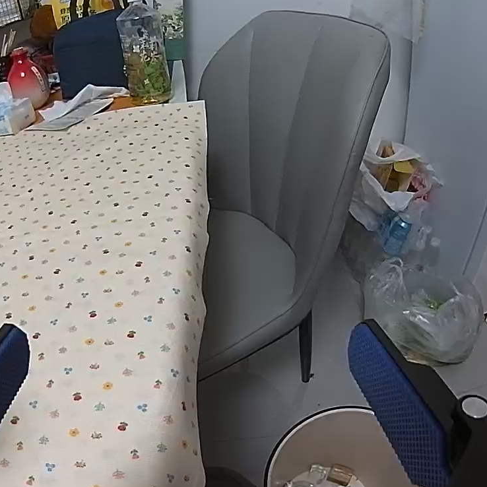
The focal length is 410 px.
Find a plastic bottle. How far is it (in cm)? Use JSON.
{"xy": [140, 22], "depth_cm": 71.1}
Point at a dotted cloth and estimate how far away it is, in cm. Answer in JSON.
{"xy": [74, 236], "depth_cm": 46.3}
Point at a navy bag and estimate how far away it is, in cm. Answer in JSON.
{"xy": [86, 49], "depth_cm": 81.3}
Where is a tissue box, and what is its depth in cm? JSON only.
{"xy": [1, 114], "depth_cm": 73.9}
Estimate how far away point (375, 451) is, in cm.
54.5
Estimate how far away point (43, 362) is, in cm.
31.7
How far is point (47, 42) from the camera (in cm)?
105.2
